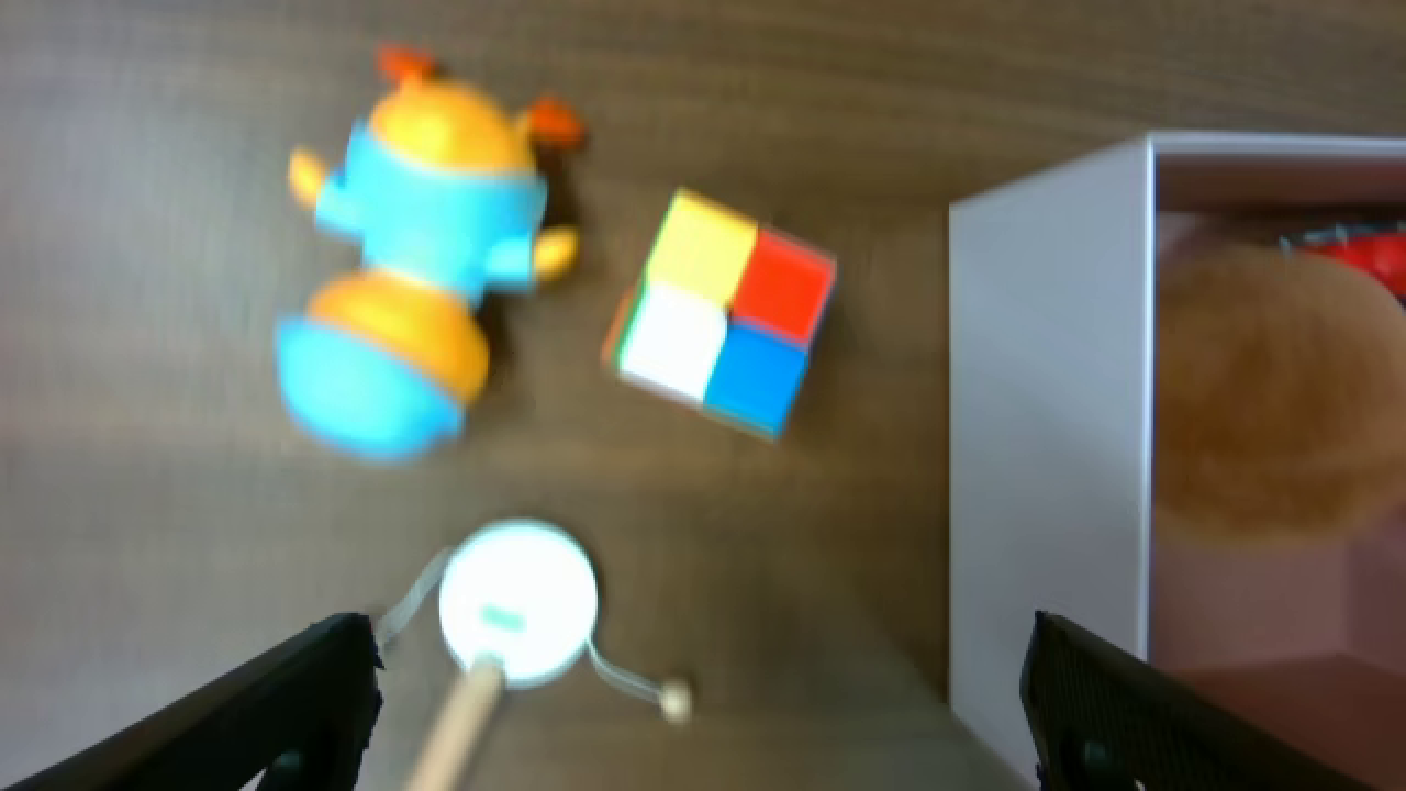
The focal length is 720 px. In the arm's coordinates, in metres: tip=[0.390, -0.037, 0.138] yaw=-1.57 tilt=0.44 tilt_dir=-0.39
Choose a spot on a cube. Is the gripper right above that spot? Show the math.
Cube: pixel (726, 313)
Spot straight below the gripper: (622, 474)
Gap right in the picture ≈ 0.024 m
Gap up in the picture ≈ 0.052 m
Picture right, in the arm's axes = (cos(yaw), sin(yaw)) = (cos(-1.57), sin(-1.57)) = (0.001, -1.000)
Picture up, in the arm's axes = (-sin(yaw), cos(yaw)) = (1.000, 0.001)
Move = gap right × picture right + gap up × picture up = 0.024 × (0.001, -1.000) + 0.052 × (1.000, 0.001) = (0.052, -0.024) m
Goal = tip + move = (0.390, -0.037) + (0.052, -0.024) = (0.442, -0.061) m
Distance to move = √(0.052² + (-0.024)²) = 0.057 m
Lined up (within 0.02 m)? 0.057 ≥ 0.02, so no
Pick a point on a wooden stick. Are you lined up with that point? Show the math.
Wooden stick: pixel (458, 728)
Spot straight below the gripper: (622, 474)
Gap right in the picture ≈ -0.053 m
Gap up in the picture ≈ -0.078 m
Picture right, in the arm's axes = (cos(yaw), sin(yaw)) = (cos(-1.57), sin(-1.57)) = (0.001, -1.000)
Picture up, in the arm's axes = (-sin(yaw), cos(yaw)) = (1.000, 0.001)
Move = gap right × picture right + gap up × picture up = -0.053 × (0.001, -1.000) + (-0.078) × (1.000, 0.001) = (-0.078, 0.053) m
Goal = tip + move = (0.390, -0.037) + (-0.078, 0.053) = (0.312, 0.016) m
Distance to move = √((-0.078)² + 0.053²) = 0.094 m
Lined up (within 0.02 m)? 0.094 ≥ 0.02, so no
